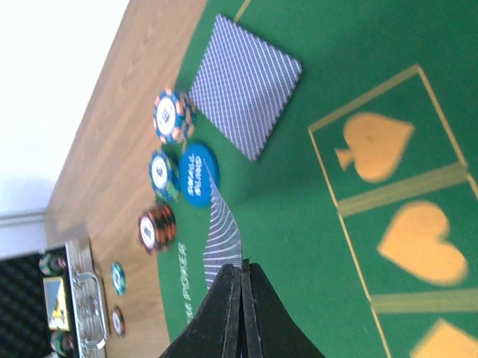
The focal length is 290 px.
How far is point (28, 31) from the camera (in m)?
0.308
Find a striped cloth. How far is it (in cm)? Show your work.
Pixel: (246, 78)
Opposite edges: (216, 127), (262, 39)
Size in the image = √((262 - 216)² + (127 - 39)²) = 99 px
Real size ≈ 6.2 cm
Distance = focal length × real size / size in the image = 290 × 6.2 / 99 = 18.2 cm
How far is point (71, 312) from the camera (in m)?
0.429
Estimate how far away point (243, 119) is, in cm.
18.0
